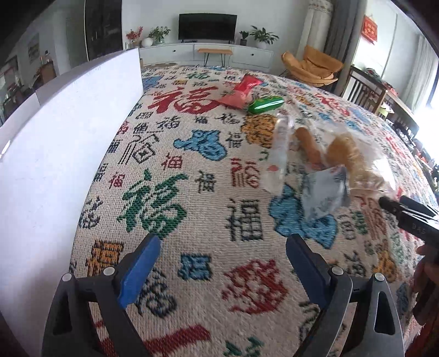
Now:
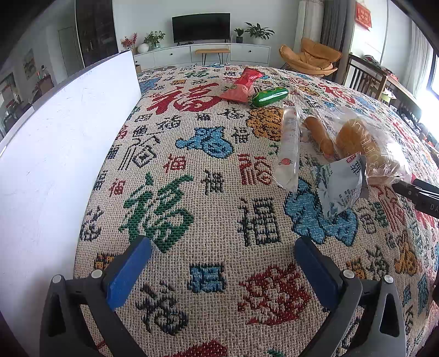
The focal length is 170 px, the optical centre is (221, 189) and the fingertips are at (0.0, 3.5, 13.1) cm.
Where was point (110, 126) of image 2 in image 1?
[113, 122]
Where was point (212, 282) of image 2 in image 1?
[200, 270]
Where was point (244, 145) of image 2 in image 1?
[237, 149]
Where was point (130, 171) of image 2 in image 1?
[129, 165]
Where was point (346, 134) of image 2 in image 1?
[336, 147]
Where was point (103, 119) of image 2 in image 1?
[107, 114]
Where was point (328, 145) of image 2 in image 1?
[316, 156]
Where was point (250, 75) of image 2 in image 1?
[249, 82]
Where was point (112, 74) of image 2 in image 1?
[118, 71]
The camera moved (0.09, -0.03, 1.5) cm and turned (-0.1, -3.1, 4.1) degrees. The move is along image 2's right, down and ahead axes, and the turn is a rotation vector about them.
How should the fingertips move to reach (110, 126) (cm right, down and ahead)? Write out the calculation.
In image 1: (113, 122)
Lens distortion: too large to triangulate
Depth: about 16.9 cm
Right of the camera: about -14.0 cm
Down from the camera: about -7.9 cm
From the fingertips = (right, down, depth) - fingertips = (-14.0, -7.9, 16.9) - (0.0, 3.5, 13.1) = (-14.0, -11.4, 3.8) cm
Would the fingertips close on that exact spot? no
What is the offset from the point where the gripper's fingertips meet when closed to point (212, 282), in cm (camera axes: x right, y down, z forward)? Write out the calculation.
In image 1: (200, 270)
Lens distortion: too large to triangulate
Depth: about 9.6 cm
Right of the camera: about -0.6 cm
Down from the camera: about 5.9 cm
From the fingertips = (right, down, depth) - fingertips = (-0.6, 5.9, 9.6) - (0.0, 3.5, 13.1) = (-0.6, 2.4, -3.5) cm
Would the fingertips close on that exact spot? maybe
